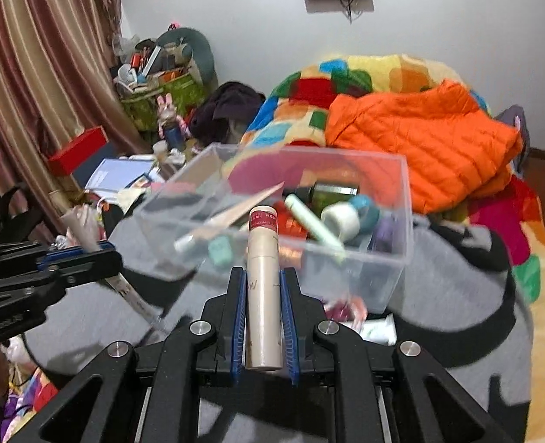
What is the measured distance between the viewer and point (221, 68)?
5.606ft

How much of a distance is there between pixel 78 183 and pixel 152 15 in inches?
62.02

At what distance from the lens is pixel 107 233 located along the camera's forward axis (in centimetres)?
68.0

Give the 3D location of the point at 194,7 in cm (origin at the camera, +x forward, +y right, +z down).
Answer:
(139.7, -53.9, -152.4)

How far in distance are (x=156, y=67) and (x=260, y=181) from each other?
1.76 meters

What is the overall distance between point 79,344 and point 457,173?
0.60 meters

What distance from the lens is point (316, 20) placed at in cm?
129.2

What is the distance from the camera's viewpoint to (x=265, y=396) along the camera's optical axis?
16.8cm

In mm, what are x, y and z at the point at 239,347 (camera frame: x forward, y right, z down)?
(75, -10, 39)

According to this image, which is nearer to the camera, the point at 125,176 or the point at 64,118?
the point at 125,176

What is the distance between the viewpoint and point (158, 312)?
0.24 metres

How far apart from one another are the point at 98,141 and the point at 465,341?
4.366 ft

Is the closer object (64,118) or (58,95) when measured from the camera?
(58,95)

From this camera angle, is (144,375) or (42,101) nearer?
(144,375)

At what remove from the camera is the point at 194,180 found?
1.086ft

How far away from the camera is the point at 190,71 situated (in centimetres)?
160.7

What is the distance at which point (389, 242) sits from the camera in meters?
0.25
